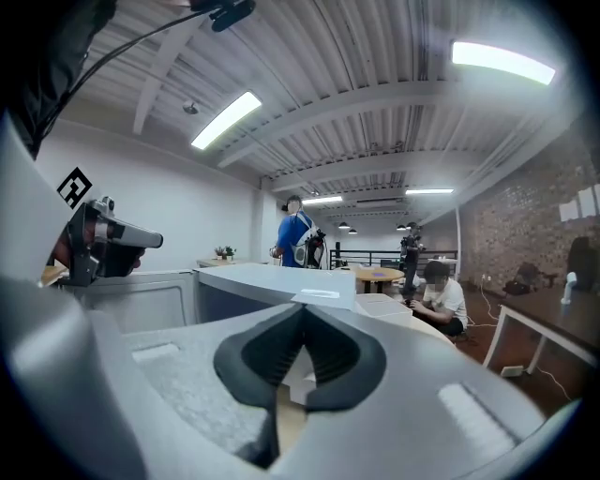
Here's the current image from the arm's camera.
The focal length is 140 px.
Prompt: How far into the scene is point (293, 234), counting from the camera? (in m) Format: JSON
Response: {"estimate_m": 1.235}

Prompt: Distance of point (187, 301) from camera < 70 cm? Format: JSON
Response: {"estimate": true}

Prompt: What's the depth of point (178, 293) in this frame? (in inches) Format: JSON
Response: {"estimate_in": 10.7}

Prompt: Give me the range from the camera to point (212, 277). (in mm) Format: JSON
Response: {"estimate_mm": 291}

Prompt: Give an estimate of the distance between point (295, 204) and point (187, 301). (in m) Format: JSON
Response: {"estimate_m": 1.254}

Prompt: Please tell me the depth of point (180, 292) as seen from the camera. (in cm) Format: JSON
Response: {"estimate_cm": 27.8}

